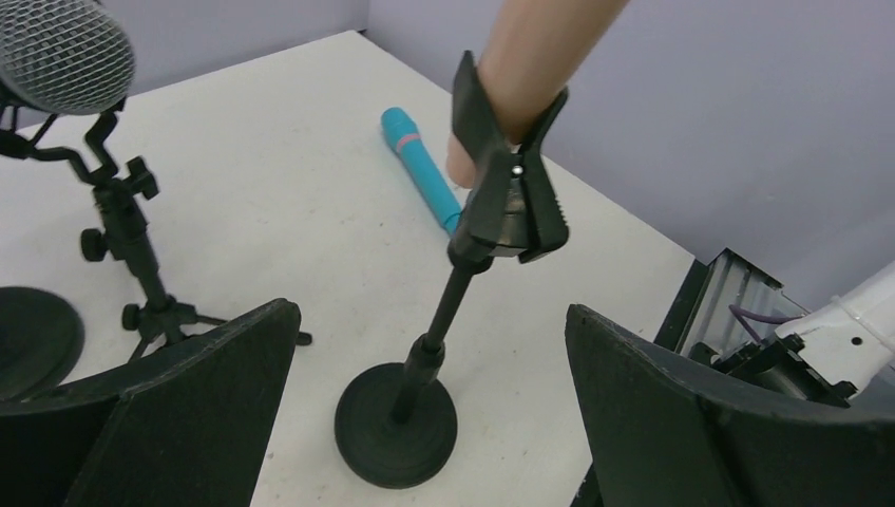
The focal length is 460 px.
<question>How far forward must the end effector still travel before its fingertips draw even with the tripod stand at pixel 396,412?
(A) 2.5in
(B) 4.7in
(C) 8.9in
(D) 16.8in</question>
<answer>(A) 2.5in</answer>
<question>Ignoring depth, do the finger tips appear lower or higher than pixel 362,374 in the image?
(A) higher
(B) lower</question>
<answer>(A) higher</answer>
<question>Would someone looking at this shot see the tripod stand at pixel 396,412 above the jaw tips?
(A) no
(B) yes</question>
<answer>(A) no</answer>
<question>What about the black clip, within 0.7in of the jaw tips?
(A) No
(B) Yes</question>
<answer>(A) No</answer>
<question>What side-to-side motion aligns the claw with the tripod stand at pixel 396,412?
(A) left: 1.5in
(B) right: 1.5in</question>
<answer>(A) left: 1.5in</answer>
